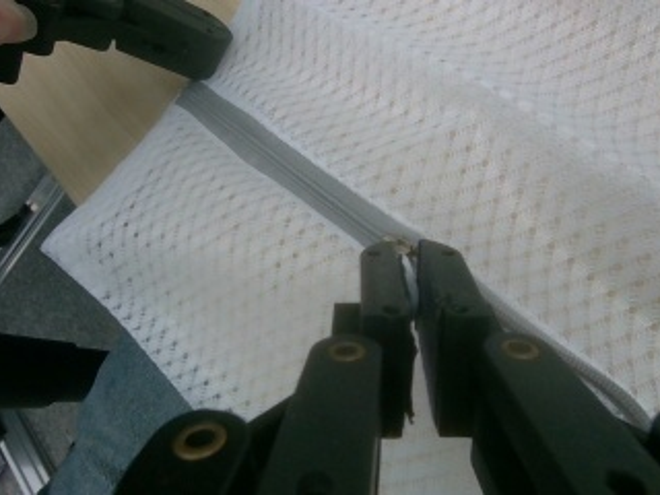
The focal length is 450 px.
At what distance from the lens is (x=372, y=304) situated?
82 millimetres

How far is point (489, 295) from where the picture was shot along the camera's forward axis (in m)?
0.144

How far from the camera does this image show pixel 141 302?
0.191 metres

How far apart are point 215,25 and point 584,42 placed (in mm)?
142

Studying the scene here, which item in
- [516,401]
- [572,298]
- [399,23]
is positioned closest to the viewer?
[516,401]

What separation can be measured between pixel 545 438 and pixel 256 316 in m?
0.136

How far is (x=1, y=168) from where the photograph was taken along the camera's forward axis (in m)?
1.303

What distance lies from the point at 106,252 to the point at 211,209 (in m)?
0.050

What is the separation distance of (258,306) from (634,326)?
12.8cm

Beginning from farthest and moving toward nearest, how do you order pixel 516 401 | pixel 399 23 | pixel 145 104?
pixel 145 104, pixel 399 23, pixel 516 401

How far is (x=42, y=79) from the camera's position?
252mm

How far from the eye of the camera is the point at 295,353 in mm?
168

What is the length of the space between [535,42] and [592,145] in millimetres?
42

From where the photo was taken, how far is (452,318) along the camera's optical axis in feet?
0.249

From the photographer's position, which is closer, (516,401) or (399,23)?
(516,401)

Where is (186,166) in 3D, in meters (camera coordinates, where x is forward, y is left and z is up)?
(0.197, 0.061, 0.035)

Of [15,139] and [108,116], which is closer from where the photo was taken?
[108,116]

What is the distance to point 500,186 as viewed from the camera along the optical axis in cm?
14.8

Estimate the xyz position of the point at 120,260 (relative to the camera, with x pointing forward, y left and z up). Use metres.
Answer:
(0.196, 0.088, -0.006)

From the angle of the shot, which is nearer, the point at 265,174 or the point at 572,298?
the point at 572,298

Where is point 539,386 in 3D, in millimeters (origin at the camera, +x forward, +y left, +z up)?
(60, -29, -19)

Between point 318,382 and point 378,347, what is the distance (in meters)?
0.013

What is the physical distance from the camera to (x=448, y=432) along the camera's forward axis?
7.8cm
